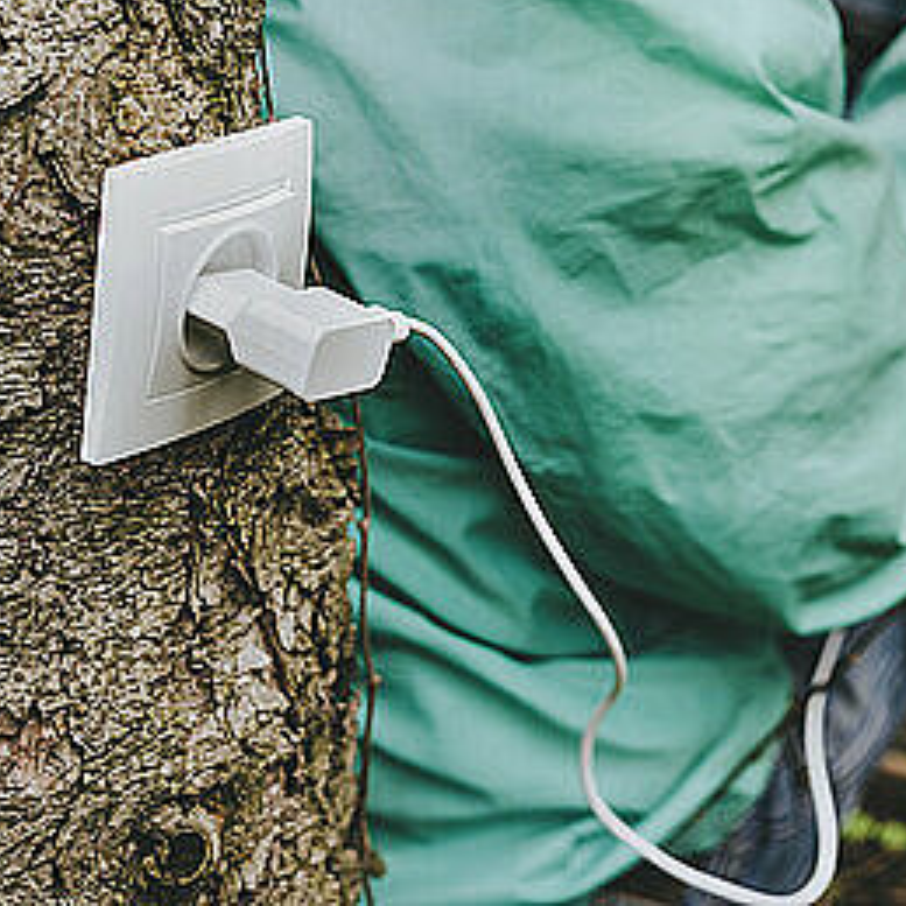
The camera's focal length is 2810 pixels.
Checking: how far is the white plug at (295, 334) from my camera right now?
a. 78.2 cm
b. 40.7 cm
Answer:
a. 78.2 cm
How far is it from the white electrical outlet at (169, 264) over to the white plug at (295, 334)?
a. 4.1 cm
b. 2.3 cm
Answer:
a. 4.1 cm
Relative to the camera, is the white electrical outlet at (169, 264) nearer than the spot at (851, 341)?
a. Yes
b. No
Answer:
a. Yes
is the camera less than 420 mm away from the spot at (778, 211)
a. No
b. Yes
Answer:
a. No
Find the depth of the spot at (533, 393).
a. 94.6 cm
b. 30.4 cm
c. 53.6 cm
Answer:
a. 94.6 cm
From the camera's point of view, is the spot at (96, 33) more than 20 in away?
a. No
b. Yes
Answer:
b. Yes
